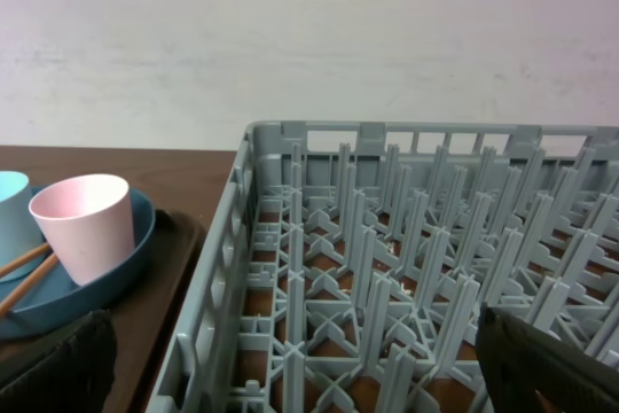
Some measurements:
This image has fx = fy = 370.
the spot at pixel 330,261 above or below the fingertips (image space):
Above
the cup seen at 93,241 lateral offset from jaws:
Left by 16 cm
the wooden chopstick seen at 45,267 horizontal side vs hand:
Left
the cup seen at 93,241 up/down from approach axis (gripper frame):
Down by 8 cm
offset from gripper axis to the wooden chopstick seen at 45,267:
Left by 20 cm / down by 11 cm
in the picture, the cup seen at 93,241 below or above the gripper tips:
Above
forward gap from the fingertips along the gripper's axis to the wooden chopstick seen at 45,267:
19 cm
